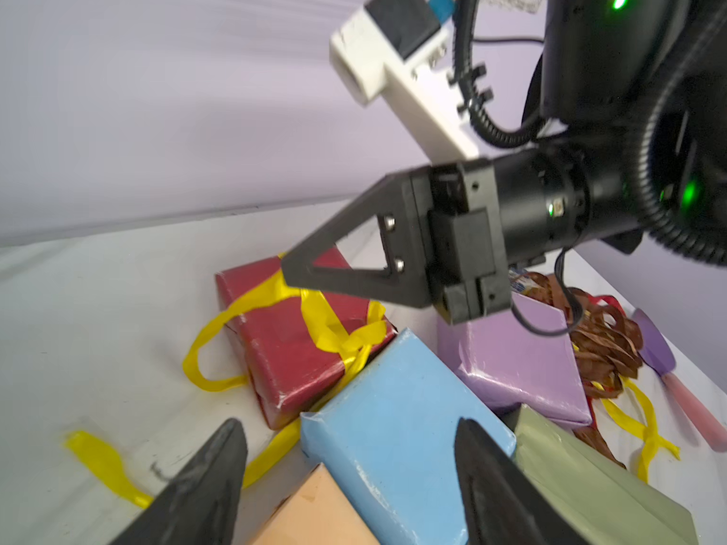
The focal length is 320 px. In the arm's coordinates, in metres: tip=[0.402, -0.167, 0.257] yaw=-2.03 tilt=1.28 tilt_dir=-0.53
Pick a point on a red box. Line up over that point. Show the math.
Red box: at (292, 354)
Where the gripper would land: (292, 532)
Gap right in the image ~ -0.017 m
Gap up in the image ~ 0.112 m
Image right, in the arm's axes = (cos(yaw), sin(yaw)) = (cos(-2.03), sin(-2.03)) = (-0.443, -0.896)
Image up, in the arm's axes = (-sin(yaw), cos(yaw)) = (0.896, -0.443)
Move = gap right * image right + gap up * image up = -0.017 * (-0.443, -0.896) + 0.112 * (0.896, -0.443) = (0.108, -0.034) m
New position = tip + move = (0.402, -0.167) + (0.108, -0.034) = (0.510, -0.201) m
Length of the move = sqrt(0.108**2 + (-0.034)**2) = 0.113 m
Lined up before moving (within 0.02 m)? 0.113 >= 0.02, so no
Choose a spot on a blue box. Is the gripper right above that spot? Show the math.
Blue box: at (401, 419)
Where the gripper would land: (292, 532)
Gap right in the image ~ 0.079 m
Gap up in the image ~ 0.069 m
Image right, in the arm's axes = (cos(yaw), sin(yaw)) = (cos(-2.03), sin(-2.03)) = (-0.443, -0.896)
Image up, in the arm's axes = (-sin(yaw), cos(yaw)) = (0.896, -0.443)
Move = gap right * image right + gap up * image up = 0.079 * (-0.443, -0.896) + 0.069 * (0.896, -0.443) = (0.027, -0.101) m
New position = tip + move = (0.402, -0.167) + (0.027, -0.101) = (0.429, -0.268) m
Length of the move = sqrt(0.027**2 + (-0.101)**2) = 0.105 m
Lined up (within 0.02 m)? 0.105 >= 0.02, so no
